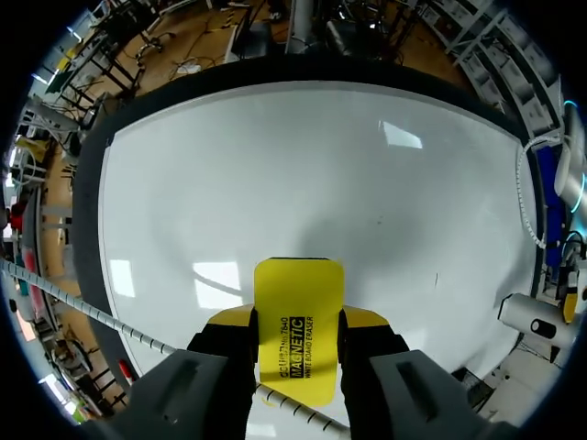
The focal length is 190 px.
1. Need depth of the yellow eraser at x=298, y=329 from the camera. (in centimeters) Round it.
Approximately 9 centimeters.
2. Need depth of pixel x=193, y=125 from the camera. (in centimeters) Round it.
Approximately 18 centimeters.
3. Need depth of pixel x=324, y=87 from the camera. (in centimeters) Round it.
Approximately 18 centimeters.
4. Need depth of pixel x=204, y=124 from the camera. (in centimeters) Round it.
Approximately 18 centimeters.
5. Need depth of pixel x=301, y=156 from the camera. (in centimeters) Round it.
Approximately 18 centimeters.
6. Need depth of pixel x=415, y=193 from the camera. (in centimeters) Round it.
Approximately 18 centimeters.
